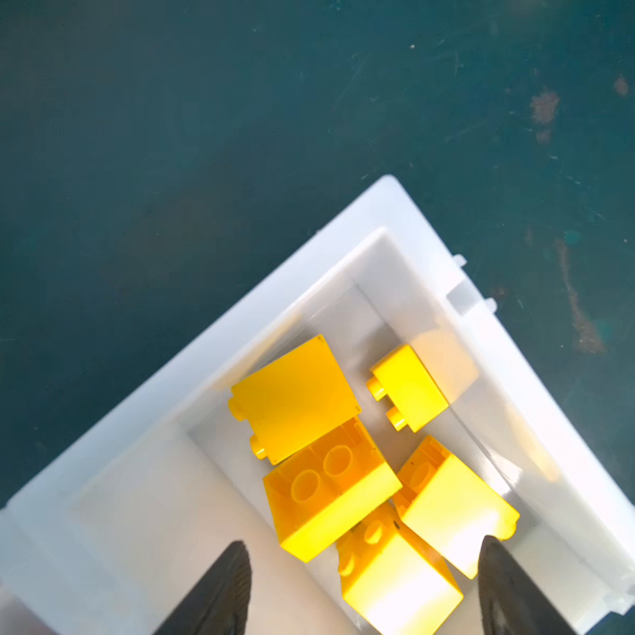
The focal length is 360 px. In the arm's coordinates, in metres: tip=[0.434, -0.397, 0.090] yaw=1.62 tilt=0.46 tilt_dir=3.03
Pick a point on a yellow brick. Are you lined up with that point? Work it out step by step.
Yellow brick: pixel (334, 481)
Where the gripper would land: (350, 476)
Offset right in the image ≈ -0.006 m
Offset up in the image ≈ -0.003 m
Image right, in the arm's axes = (cos(yaw), sin(yaw)) = (cos(1.62), sin(1.62)) = (-0.049, 0.999)
Image up, in the arm's axes = (-sin(yaw), cos(yaw)) = (-0.999, -0.049)
Move = offset right · image right + offset up · image up = -0.006 · (-0.049, 0.999) + (-0.003) · (-0.999, -0.049) = (0.003, -0.006) m
Goal = tip + move = (0.434, -0.397) + (0.003, -0.006) = (0.437, -0.403) m
Length of the move = √(0.003² + (-0.006)²) = 0.007 m
Lined up (within 0.02 m)? 0.007 < 0.02, so yes
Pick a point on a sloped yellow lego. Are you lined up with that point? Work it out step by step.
Sloped yellow lego: pixel (401, 380)
Where the gripper would land: (350, 476)
Offset right in the image ≈ 0.024 m
Offset up in the image ≈ 0.032 m
Image right, in the arm's axes = (cos(yaw), sin(yaw)) = (cos(1.62), sin(1.62)) = (-0.049, 0.999)
Image up, in the arm's axes = (-sin(yaw), cos(yaw)) = (-0.999, -0.049)
Move = offset right · image right + offset up · image up = 0.024 · (-0.049, 0.999) + 0.032 · (-0.999, -0.049) = (-0.033, 0.022) m
Goal = tip + move = (0.434, -0.397) + (-0.033, 0.022) = (0.401, -0.375) m
Length of the move = √((-0.033)² + 0.022²) = 0.040 m
Lined up (within 0.02 m)? 0.040 ≥ 0.02, so no
